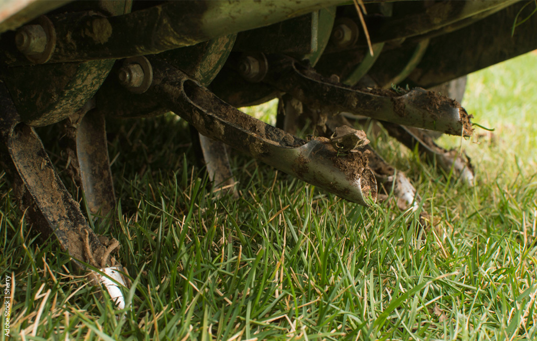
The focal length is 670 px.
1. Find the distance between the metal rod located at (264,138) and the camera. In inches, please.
20.4 in
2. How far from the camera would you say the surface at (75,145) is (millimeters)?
634 mm
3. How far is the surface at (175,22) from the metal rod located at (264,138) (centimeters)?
12.0 cm
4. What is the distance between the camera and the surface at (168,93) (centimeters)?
55.9 cm
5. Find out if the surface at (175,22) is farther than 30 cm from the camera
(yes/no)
yes
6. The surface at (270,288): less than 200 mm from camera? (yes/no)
no
